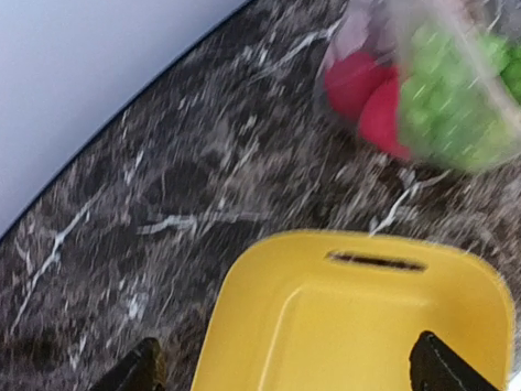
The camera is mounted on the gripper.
- Need to align with the bag at x=471, y=56: what's my horizontal and vertical correction?
- Right 8.3 centimetres / up 6.7 centimetres
- Along the gripper's pointing direction, how far is the fingertip plane from the bag at x=471, y=56?
- 9.3 centimetres
